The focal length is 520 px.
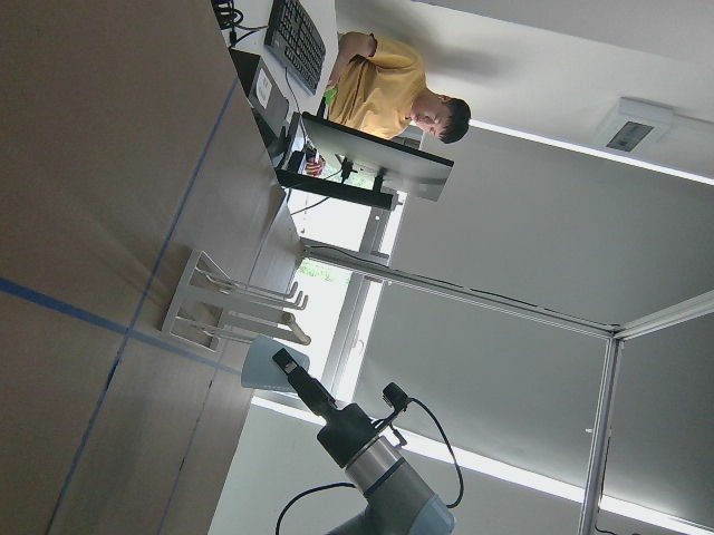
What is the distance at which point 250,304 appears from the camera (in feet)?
2.438

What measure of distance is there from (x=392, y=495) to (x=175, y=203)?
1.533 ft

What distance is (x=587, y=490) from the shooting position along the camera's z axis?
4.315 feet

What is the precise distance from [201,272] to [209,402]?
358 millimetres

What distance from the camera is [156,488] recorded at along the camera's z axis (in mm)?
885

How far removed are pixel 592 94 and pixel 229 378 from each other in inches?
83.42

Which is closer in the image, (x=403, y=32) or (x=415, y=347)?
(x=403, y=32)

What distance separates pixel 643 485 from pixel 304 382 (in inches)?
94.23

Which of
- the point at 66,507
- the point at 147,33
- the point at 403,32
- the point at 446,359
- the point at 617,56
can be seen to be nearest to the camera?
the point at 147,33

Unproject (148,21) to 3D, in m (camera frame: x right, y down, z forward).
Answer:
(-0.211, -0.252, 0.524)

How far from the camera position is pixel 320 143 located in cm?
116.1

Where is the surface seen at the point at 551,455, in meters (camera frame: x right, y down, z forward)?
(0.921, 0.879, 2.462)

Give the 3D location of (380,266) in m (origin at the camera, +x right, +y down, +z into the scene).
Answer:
(0.067, -0.010, 1.478)

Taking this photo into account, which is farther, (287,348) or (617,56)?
(617,56)

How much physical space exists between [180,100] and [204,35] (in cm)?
9.1

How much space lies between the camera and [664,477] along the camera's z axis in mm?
2447

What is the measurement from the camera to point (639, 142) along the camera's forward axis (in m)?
2.492

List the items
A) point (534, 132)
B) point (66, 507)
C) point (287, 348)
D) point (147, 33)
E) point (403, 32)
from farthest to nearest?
point (534, 132)
point (403, 32)
point (287, 348)
point (66, 507)
point (147, 33)

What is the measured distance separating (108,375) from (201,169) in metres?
0.298

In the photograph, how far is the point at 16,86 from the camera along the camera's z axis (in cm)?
38.8

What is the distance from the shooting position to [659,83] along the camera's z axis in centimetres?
218.1

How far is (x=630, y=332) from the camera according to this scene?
52.15 inches
